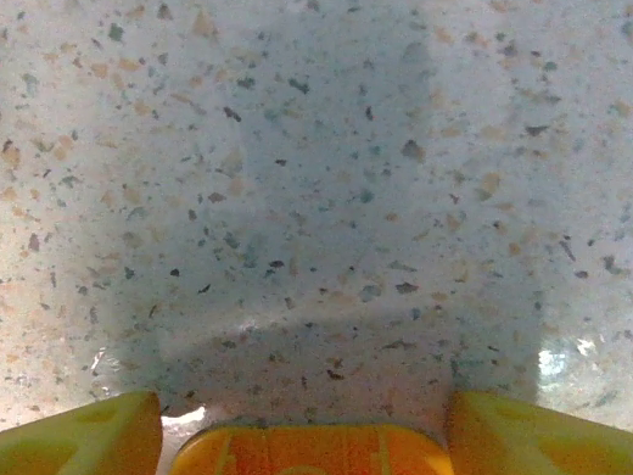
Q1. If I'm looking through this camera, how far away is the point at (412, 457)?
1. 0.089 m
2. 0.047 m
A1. 1. 0.089 m

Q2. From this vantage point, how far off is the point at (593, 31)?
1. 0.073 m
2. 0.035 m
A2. 1. 0.073 m

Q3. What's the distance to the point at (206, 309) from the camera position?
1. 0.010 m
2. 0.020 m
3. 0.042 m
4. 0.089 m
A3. 4. 0.089 m

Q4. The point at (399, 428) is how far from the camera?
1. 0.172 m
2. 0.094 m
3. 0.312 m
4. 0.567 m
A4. 2. 0.094 m

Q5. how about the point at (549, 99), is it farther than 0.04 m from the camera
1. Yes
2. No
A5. 1. Yes

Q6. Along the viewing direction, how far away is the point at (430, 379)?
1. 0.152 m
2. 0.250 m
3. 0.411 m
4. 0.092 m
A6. 4. 0.092 m

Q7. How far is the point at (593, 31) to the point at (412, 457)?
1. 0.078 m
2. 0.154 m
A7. 1. 0.078 m

